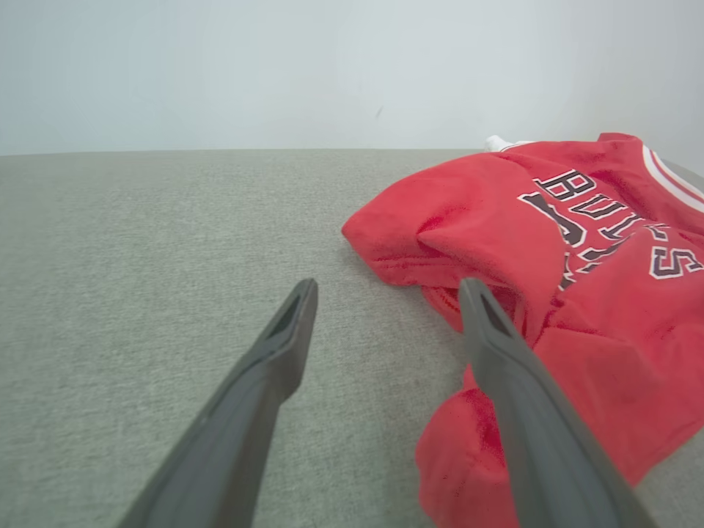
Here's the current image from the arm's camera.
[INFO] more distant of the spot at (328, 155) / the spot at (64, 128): The spot at (64, 128)
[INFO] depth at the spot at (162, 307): 0.189 metres
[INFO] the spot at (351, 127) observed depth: 0.562 metres
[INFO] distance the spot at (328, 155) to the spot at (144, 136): 0.300 metres
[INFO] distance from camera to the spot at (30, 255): 0.216 metres
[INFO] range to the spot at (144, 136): 0.508 metres
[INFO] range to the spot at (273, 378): 0.081 metres
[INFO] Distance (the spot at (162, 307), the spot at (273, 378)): 0.135 metres
